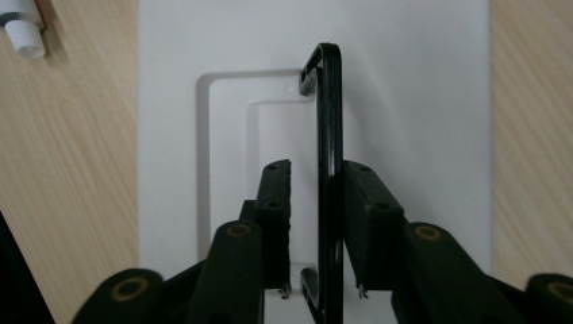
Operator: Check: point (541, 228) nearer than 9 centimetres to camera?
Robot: no
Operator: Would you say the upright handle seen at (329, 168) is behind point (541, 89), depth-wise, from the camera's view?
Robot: no
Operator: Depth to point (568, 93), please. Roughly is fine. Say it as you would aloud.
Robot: sixteen centimetres
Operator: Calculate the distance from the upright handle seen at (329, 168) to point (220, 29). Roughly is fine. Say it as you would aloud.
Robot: twelve centimetres
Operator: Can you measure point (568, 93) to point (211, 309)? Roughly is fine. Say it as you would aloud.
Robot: twenty-one centimetres
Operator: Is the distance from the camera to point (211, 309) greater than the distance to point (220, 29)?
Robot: no
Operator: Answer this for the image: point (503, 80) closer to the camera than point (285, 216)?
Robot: no
